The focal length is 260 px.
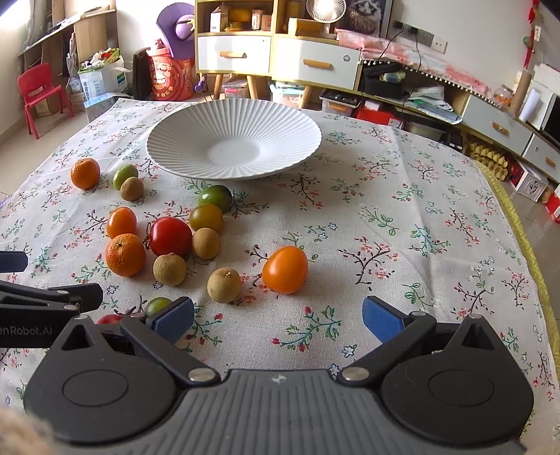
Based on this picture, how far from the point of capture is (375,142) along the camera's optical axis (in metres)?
0.37

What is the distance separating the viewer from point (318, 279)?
20.6 centimetres

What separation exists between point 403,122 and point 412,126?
0.199 ft

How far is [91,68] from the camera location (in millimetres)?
966

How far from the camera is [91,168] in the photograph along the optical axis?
0.842 feet

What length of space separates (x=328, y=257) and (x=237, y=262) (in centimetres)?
7.7

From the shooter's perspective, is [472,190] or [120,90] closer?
[472,190]

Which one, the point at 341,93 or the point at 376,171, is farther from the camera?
the point at 341,93

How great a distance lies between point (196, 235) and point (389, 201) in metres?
0.21

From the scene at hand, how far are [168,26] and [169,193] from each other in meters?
1.23

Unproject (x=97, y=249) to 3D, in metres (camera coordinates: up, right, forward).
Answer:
(-0.011, -0.177, 0.212)

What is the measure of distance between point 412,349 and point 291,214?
0.20 metres

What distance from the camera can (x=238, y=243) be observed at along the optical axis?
0.742 feet

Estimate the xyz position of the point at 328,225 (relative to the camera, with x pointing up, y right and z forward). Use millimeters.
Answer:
(12, 48, 247)

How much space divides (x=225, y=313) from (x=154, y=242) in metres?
0.08

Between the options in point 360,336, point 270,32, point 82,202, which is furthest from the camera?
point 270,32

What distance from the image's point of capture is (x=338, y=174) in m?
0.30

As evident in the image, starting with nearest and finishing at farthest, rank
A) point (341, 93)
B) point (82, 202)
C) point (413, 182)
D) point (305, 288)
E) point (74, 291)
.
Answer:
point (74, 291)
point (305, 288)
point (82, 202)
point (413, 182)
point (341, 93)

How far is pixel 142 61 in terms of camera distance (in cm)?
101.0

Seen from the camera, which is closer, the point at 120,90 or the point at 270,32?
the point at 270,32

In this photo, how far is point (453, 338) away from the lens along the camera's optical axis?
65 mm

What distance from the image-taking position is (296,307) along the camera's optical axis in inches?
7.35

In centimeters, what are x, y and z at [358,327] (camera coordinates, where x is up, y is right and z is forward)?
(-6.6, 6.0, 18.0)
